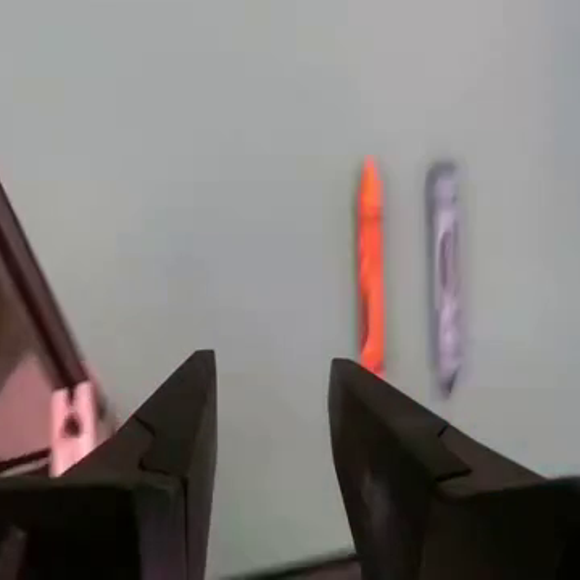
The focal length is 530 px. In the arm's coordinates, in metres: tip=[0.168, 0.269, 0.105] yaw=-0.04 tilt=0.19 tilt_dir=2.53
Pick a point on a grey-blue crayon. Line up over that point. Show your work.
Grey-blue crayon: pixel (443, 276)
Going straight down, the gripper lands at: (298, 272)
Error right in the image: about 0.055 m
Error up in the image: about 0.000 m
Image right, in the arm's axes = (cos(yaw), sin(yaw)) = (cos(-0.04), sin(-0.04)) = (0.999, -0.040)
Image up, in the arm's axes = (-sin(yaw), cos(yaw)) = (0.040, 0.999)
Move = error right * image right + error up * image up = 0.055 * (0.999, -0.040) + 0.000 * (0.040, 0.999) = (0.055, -0.002) m
Target = tip + move = (0.168, 0.269) + (0.055, -0.002) = (0.223, 0.267) m
Length of the move = sqrt(0.055^2 + (-0.002)^2) = 0.055 m
Already lined up (within 0.02 m)? 0.055 >= 0.02, so no
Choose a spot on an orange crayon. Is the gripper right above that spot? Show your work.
Orange crayon: pixel (371, 265)
Going straight down, the gripper lands at: (298, 272)
Error right in the image: about 0.028 m
Error up in the image: about 0.004 m
Image right, in the arm's axes = (cos(yaw), sin(yaw)) = (cos(-0.04), sin(-0.04)) = (0.999, -0.040)
Image up, in the arm's axes = (-sin(yaw), cos(yaw)) = (0.040, 0.999)
Move = error right * image right + error up * image up = 0.028 * (0.999, -0.040) + 0.004 * (0.040, 0.999) = (0.028, 0.003) m
Target = tip + move = (0.168, 0.269) + (0.028, 0.003) = (0.196, 0.272) m
Length of the move = sqrt(0.028^2 + 0.003^2) = 0.028 m
Lined up (within 0.02 m)? 0.028 >= 0.02, so no
